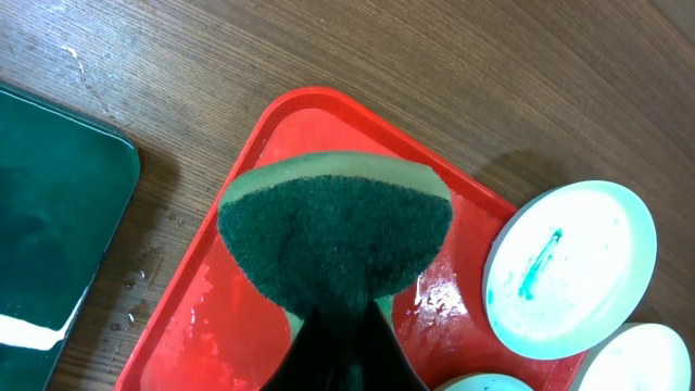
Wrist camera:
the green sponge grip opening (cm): 5.4
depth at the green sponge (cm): 8.2
